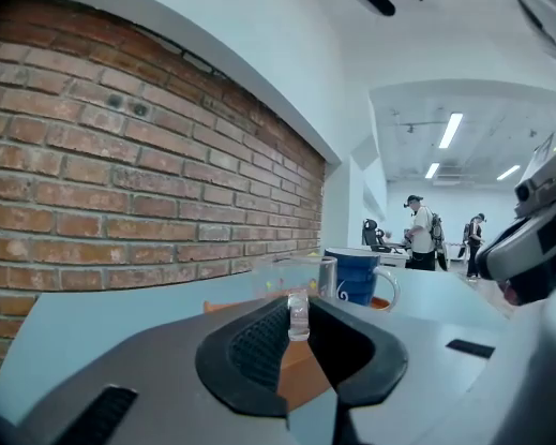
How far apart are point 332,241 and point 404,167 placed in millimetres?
4481

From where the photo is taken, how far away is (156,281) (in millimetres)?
363

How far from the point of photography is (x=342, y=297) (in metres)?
0.170

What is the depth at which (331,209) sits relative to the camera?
105.5cm

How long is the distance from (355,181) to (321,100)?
60.2 cm

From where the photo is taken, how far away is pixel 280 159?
0.723m

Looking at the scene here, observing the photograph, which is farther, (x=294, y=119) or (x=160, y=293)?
(x=294, y=119)

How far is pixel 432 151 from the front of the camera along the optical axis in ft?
8.525

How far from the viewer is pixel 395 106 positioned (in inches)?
72.84

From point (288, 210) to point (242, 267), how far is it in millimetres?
355

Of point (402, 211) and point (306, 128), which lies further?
point (402, 211)

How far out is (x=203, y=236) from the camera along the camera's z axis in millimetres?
467

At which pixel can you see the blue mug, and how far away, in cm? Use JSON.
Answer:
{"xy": [363, 277], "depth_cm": 16.4}

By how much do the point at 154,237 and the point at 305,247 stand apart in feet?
2.457

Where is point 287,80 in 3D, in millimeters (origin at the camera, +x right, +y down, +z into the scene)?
(26, -554, 513)

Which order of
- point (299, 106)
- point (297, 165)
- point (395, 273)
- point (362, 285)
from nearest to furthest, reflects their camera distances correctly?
1. point (362, 285)
2. point (299, 106)
3. point (395, 273)
4. point (297, 165)

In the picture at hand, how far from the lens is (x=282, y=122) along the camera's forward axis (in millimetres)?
715

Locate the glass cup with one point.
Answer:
[283,272]

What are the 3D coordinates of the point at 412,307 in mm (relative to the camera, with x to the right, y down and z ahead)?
(351, 229, 317)
